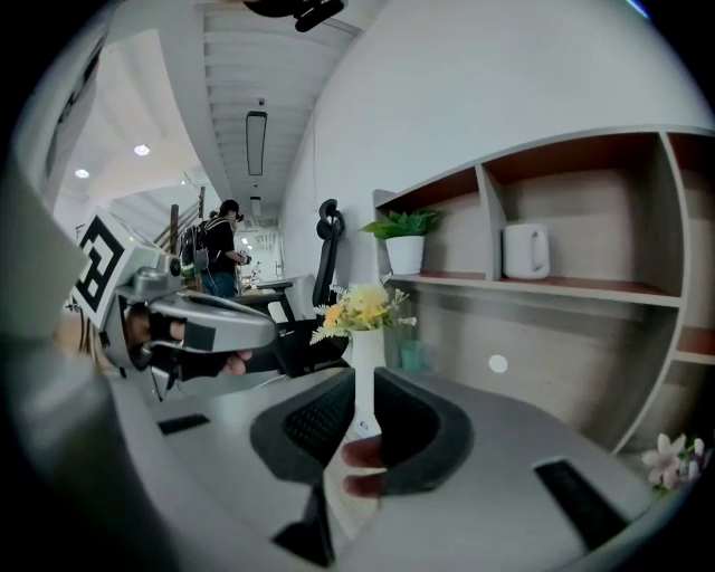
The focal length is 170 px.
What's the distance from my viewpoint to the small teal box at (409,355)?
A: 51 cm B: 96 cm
A: 51 cm
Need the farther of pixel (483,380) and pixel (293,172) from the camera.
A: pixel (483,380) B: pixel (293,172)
B: pixel (293,172)
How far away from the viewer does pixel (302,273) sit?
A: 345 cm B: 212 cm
B: 212 cm
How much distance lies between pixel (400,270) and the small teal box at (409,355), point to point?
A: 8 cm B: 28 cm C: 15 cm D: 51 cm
B: 28 cm
